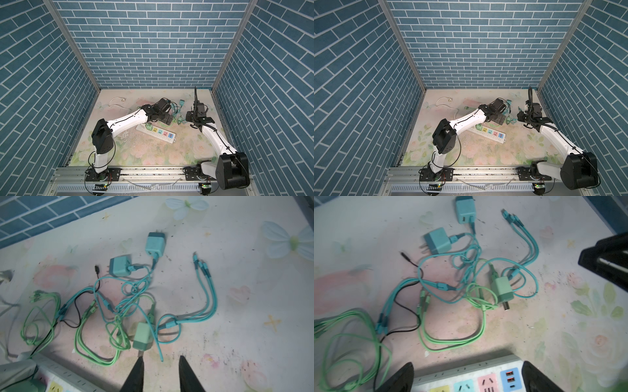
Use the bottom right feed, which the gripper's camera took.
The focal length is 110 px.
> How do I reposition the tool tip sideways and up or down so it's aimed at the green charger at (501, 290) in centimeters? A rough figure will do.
7 cm to the right, 1 cm up
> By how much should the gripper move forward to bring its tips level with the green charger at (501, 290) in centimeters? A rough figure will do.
approx. 13 cm
